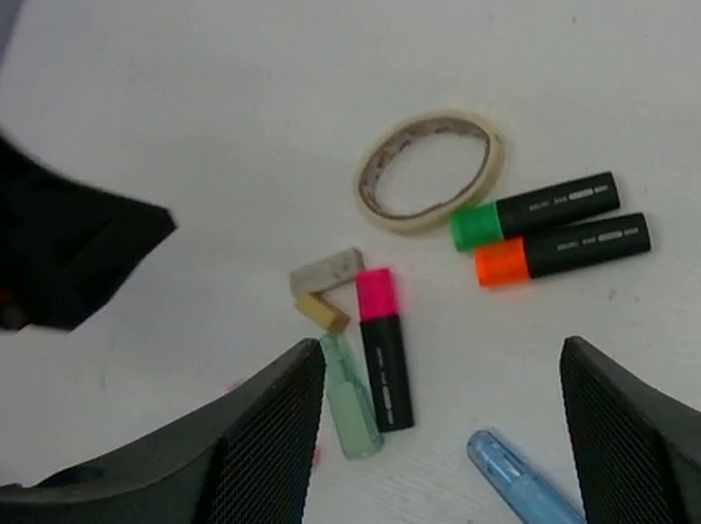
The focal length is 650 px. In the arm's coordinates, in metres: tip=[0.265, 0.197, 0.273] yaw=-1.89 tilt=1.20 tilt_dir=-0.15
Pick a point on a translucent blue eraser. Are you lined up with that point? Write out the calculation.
Translucent blue eraser: at (551, 516)
Going straight down, the gripper lands at: (621, 406)
Gap right in the picture: about -0.040 m
Gap up in the picture: about -0.060 m
Picture right, in the arm's axes = (cos(yaw), sin(yaw)) = (cos(-1.89), sin(-1.89)) = (-0.314, -0.949)
Picture up, in the arm's axes = (-sin(yaw), cos(yaw)) = (0.949, -0.314)
Move = gap right * picture right + gap up * picture up = -0.040 * (-0.314, -0.949) + (-0.060) * (0.949, -0.314) = (-0.044, 0.057) m
New position = tip + move = (0.265, 0.197) + (-0.044, 0.057) = (0.221, 0.254) m
Distance to move = sqrt((-0.044)^2 + 0.057^2) = 0.072 m
Lined up (within 0.02 m)? 0.072 >= 0.02, so no
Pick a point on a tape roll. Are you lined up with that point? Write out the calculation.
Tape roll: at (452, 121)
Going straight down, the gripper lands at: (621, 406)
Gap right in the picture: about -0.094 m
Gap up in the picture: about 0.188 m
Picture right, in the arm's axes = (cos(yaw), sin(yaw)) = (cos(-1.89), sin(-1.89)) = (-0.314, -0.949)
Picture up, in the arm's axes = (-sin(yaw), cos(yaw)) = (0.949, -0.314)
Move = gap right * picture right + gap up * picture up = -0.094 * (-0.314, -0.949) + 0.188 * (0.949, -0.314) = (0.208, 0.030) m
New position = tip + move = (0.265, 0.197) + (0.208, 0.030) = (0.473, 0.227) m
Distance to move = sqrt(0.208^2 + 0.030^2) = 0.210 m
Lined up (within 0.02 m)? 0.210 >= 0.02, so no
